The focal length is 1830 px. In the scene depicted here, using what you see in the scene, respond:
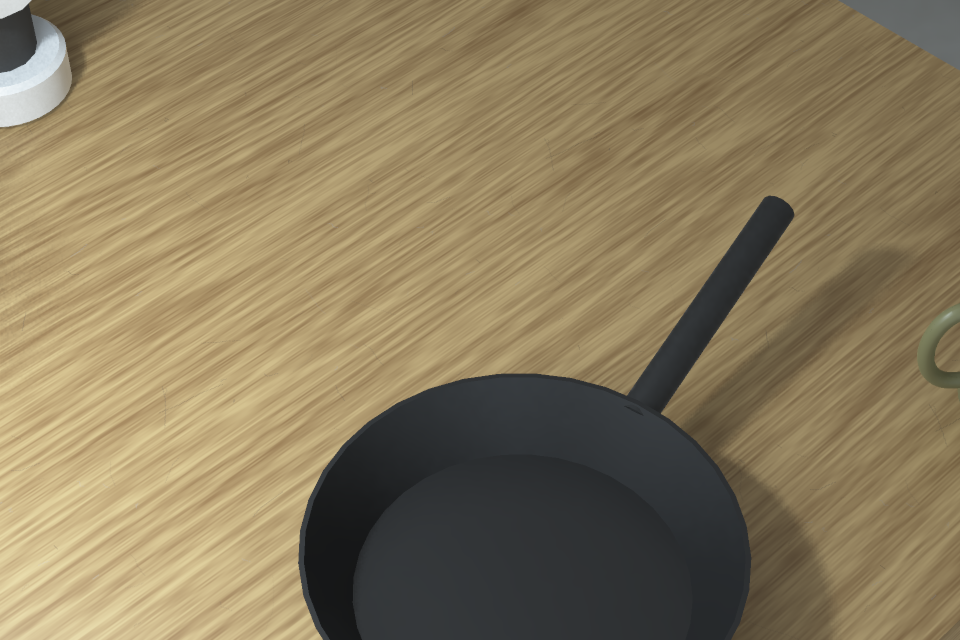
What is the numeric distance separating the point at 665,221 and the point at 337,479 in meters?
0.32

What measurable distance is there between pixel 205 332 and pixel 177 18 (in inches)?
12.34

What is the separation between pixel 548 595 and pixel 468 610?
45mm

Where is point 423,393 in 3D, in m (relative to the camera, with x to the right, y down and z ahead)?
(-0.032, 0.042, 1.039)

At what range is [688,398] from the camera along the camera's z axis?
1097 mm

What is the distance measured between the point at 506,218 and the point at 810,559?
31.7cm

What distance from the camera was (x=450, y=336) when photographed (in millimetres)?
1129

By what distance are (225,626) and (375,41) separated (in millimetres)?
502

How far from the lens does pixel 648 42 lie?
1324mm

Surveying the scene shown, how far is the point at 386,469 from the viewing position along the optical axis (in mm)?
1033

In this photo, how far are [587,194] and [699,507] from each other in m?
0.28

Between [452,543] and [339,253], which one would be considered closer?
[452,543]

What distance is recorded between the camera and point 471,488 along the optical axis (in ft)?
3.43

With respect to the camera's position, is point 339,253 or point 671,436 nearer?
point 671,436

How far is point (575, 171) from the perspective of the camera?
1.23 meters

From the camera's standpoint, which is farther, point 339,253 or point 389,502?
point 339,253

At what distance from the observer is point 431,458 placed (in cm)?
104.9

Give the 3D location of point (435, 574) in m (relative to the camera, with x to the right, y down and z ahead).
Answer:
(-0.024, 0.140, 1.005)

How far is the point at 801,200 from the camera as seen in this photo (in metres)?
1.21

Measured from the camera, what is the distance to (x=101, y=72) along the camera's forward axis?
50.99 inches

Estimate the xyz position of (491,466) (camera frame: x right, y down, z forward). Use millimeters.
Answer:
(7, 85, 1056)
